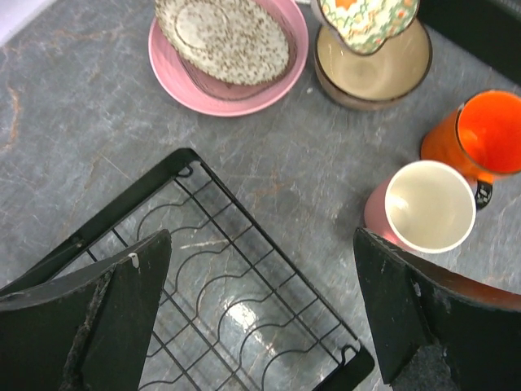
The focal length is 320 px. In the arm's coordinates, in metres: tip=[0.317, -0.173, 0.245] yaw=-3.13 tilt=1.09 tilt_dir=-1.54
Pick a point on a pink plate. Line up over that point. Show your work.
Pink plate: pixel (196, 90)
Going straight down, the gripper lands at: (272, 253)
Error right in the image ≈ -0.090 m
Error up in the image ≈ 0.196 m
Image right, in the arm's axes = (cos(yaw), sin(yaw)) = (cos(-3.13), sin(-3.13)) = (-1.000, -0.012)
Image up, in the arm's axes = (-sin(yaw), cos(yaw)) = (0.012, -1.000)
Move = error right × image right + error up × image up = -0.090 × (-1.000, -0.012) + 0.196 × (0.012, -1.000) = (0.092, -0.195) m
Target = tip + move = (0.317, -0.173) + (0.092, -0.195) = (0.409, -0.368) m
Length of the move = √(0.092² + (-0.195)²) = 0.216 m
Lined up already (within 0.02 m)? 0.216 ≥ 0.02, so no
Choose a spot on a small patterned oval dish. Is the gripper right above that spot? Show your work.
Small patterned oval dish: pixel (230, 38)
Going straight down, the gripper lands at: (272, 253)
Error right in the image ≈ -0.048 m
Error up in the image ≈ 0.265 m
Image right, in the arm's axes = (cos(yaw), sin(yaw)) = (cos(-3.13), sin(-3.13)) = (-1.000, -0.012)
Image up, in the arm's axes = (-sin(yaw), cos(yaw)) = (0.012, -1.000)
Move = error right × image right + error up × image up = -0.048 × (-1.000, -0.012) + 0.265 × (0.012, -1.000) = (0.051, -0.264) m
Target = tip + move = (0.317, -0.173) + (0.051, -0.264) = (0.368, -0.437) m
Length of the move = √(0.051² + (-0.264)²) = 0.269 m
Lined up (within 0.02 m)? 0.269 ≥ 0.02, so no
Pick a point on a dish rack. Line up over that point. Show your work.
Dish rack: pixel (242, 322)
Going straight down, the gripper lands at: (272, 253)
Error right in the image ≈ -0.034 m
Error up in the image ≈ -0.077 m
Image right, in the arm's axes = (cos(yaw), sin(yaw)) = (cos(-3.13), sin(-3.13)) = (-1.000, -0.012)
Image up, in the arm's axes = (-sin(yaw), cos(yaw)) = (0.012, -1.000)
Move = error right × image right + error up × image up = -0.034 × (-1.000, -0.012) + (-0.077) × (0.012, -1.000) = (0.033, 0.077) m
Target = tip + move = (0.317, -0.173) + (0.033, 0.077) = (0.350, -0.096) m
Length of the move = √(0.033² + 0.077²) = 0.084 m
Lined up already (within 0.02 m)? 0.084 ≥ 0.02, so no
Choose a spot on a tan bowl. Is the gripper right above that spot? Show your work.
Tan bowl: pixel (373, 81)
Going straight down, the gripper lands at: (272, 253)
Error right in the image ≈ 0.130 m
Error up in the image ≈ 0.212 m
Image right, in the arm's axes = (cos(yaw), sin(yaw)) = (cos(-3.13), sin(-3.13)) = (-1.000, -0.012)
Image up, in the arm's axes = (-sin(yaw), cos(yaw)) = (0.012, -1.000)
Move = error right × image right + error up × image up = 0.130 × (-1.000, -0.012) + 0.212 × (0.012, -1.000) = (-0.127, -0.214) m
Target = tip + move = (0.317, -0.173) + (-0.127, -0.214) = (0.190, -0.387) m
Length of the move = √((-0.127)² + (-0.214)²) = 0.249 m
Lined up (within 0.02 m)? 0.249 ≥ 0.02, so no
